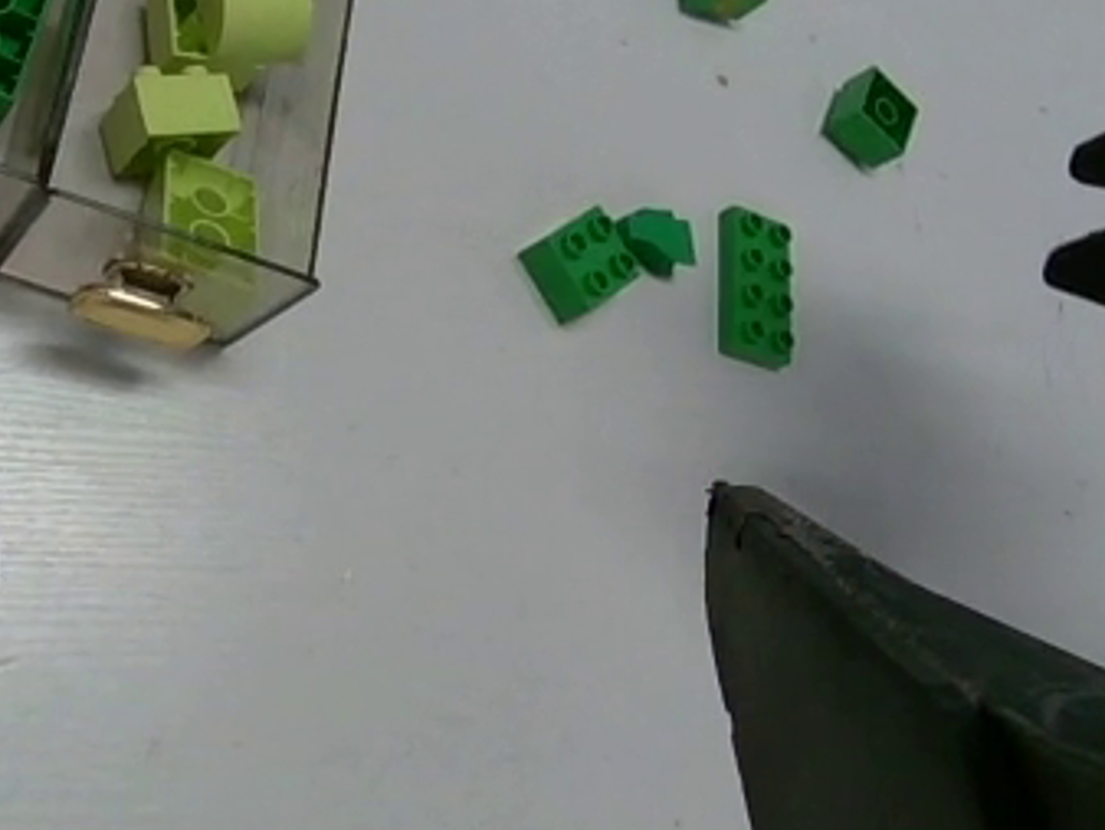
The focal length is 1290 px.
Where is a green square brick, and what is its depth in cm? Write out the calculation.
Pixel: (867, 123)
Edge pixels: (841, 90), (904, 153)
Size in pixels = √((904 - 841)² + (153 - 90)²) = 89 px
Physical size ≈ 4.0 cm
Depth = focal length · physical size / size in pixels = 1290 · 4.0 / 89 = 58.0 cm
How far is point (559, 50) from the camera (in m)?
0.522
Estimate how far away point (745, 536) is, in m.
0.131
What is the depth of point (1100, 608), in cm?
60.4
